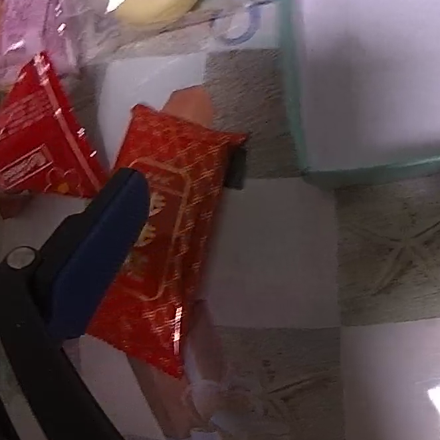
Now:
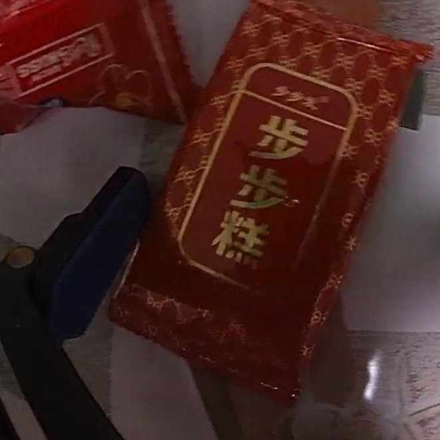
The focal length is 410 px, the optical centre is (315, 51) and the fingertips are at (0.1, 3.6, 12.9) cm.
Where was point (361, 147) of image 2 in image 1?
[192, 206]
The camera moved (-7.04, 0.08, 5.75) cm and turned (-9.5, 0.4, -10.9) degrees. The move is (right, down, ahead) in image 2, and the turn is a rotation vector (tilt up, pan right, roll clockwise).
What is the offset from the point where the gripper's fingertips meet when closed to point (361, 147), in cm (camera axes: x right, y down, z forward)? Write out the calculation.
Same point in image 1: (192, 206)
Lens distortion: too large to triangulate
Depth ≈ 10.4 cm
Right of the camera = (x - centre x) * depth / focal length = (361 - 315) * 10.4 / 410 = 1.2 cm
Down from the camera = (y - centre y) * depth / focal length = (147 - 51) * 10.4 / 410 = 2.4 cm
Offset = (right, down, depth) - fingertips = (1.2, 2.4, 10.4) - (0.1, 3.6, 12.9) = (1.1, -1.2, -2.5) cm
Between the fingers? maybe
